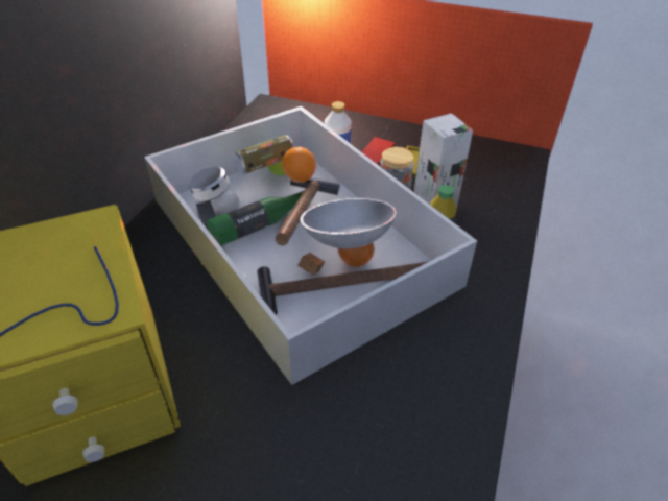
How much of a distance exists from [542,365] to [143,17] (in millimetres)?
1515

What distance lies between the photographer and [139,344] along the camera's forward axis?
0.692 m

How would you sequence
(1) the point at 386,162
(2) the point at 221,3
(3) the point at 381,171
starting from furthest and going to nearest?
(2) the point at 221,3 > (1) the point at 386,162 > (3) the point at 381,171

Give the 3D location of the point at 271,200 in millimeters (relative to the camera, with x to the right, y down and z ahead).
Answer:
(-133, -106, 1177)

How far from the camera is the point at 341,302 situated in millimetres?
1046

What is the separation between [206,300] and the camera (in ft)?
3.449

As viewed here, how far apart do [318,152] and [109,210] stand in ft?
2.040

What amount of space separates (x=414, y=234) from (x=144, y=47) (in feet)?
2.351

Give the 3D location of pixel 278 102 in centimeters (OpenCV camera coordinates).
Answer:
(-16.5, -43.5, 162.3)

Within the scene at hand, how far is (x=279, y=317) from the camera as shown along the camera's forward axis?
1017 mm

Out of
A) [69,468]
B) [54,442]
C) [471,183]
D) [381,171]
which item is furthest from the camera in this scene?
[471,183]

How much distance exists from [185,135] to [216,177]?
32.6 centimetres

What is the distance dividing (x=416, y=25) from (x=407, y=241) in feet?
2.099

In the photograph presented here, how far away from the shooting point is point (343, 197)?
4.215 ft

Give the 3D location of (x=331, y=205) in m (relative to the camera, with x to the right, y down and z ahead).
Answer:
(-0.005, -0.091, 1.100)

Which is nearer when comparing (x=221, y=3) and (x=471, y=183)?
(x=471, y=183)

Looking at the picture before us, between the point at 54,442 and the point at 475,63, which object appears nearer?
the point at 54,442

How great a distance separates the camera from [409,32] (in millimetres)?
1470

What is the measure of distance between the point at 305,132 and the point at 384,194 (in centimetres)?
31.8

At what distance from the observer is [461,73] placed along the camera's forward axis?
1491 mm

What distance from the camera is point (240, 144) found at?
1311 millimetres

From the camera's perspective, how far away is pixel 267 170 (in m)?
1.362

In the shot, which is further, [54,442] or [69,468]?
[69,468]
